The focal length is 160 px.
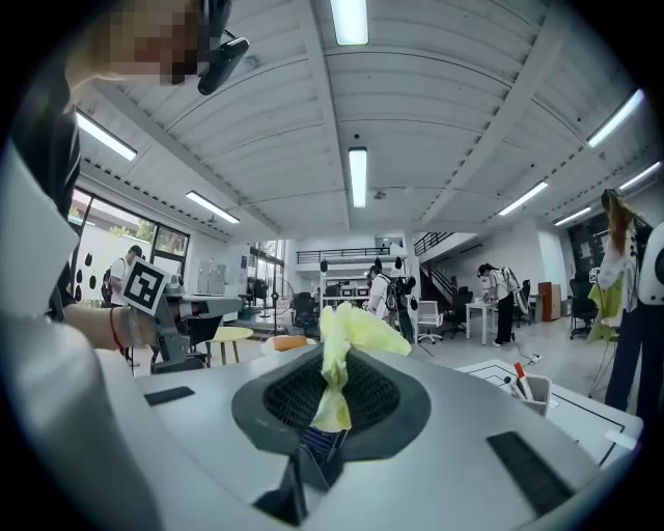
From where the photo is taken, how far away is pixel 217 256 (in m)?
4.010

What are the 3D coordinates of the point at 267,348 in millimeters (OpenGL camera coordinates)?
(-988, -1191, -2025)

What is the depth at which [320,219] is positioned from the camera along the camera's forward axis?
3.715 metres

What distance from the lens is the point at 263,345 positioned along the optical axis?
6.970 feet

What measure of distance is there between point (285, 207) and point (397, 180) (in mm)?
2260

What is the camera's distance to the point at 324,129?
145.0 centimetres

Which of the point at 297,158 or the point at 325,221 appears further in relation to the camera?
the point at 325,221

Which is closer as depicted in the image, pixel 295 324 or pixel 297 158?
pixel 297 158

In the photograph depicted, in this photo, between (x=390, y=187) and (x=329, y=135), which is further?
(x=390, y=187)

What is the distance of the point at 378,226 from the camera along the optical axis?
3.816 m

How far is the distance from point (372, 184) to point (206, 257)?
4.526 m

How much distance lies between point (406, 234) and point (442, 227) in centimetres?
108.1

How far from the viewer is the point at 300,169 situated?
82.58 inches

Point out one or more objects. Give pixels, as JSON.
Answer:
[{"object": "cloth", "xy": [341, 348]}]

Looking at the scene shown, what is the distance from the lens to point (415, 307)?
2.857 meters

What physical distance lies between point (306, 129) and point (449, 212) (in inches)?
133.60

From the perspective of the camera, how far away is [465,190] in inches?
88.88

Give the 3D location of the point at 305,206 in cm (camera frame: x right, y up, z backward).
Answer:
(-62.4, 126.9, -315.0)
